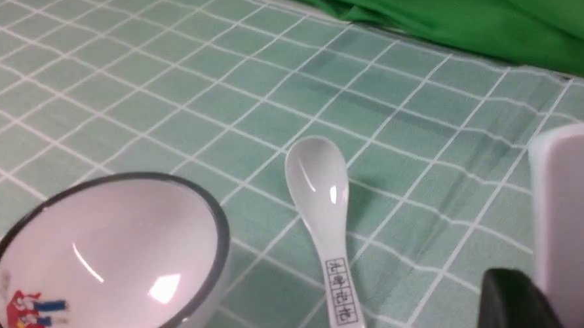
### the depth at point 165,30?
54.4 cm

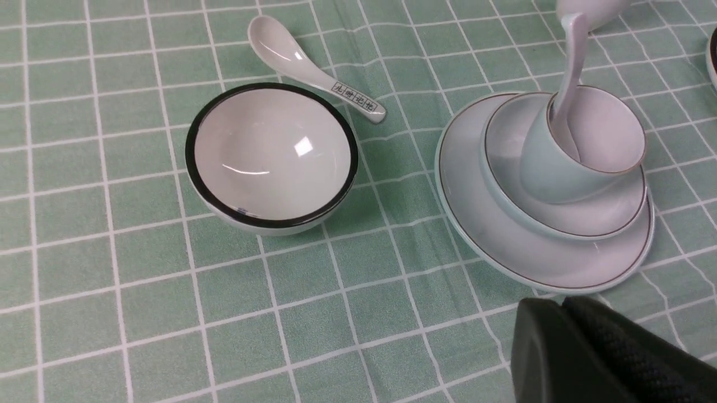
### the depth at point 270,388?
32.1 cm

